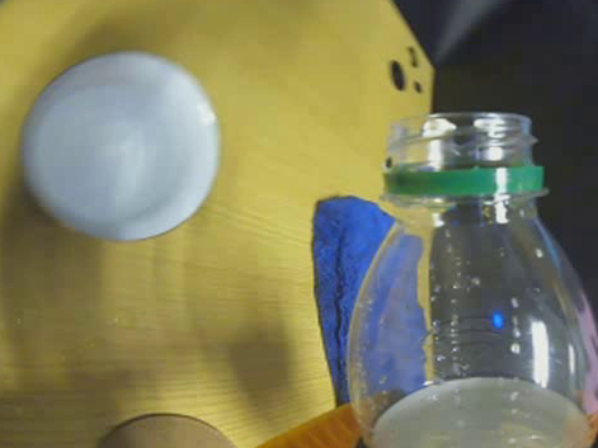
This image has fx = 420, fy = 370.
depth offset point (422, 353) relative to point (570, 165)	-27.2 cm.
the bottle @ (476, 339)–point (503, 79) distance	49.7 cm.
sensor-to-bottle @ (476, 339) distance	7.4 cm.
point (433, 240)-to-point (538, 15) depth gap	35.1 cm.
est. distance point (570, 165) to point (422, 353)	38.8 cm.
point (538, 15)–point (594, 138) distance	25.6 cm.
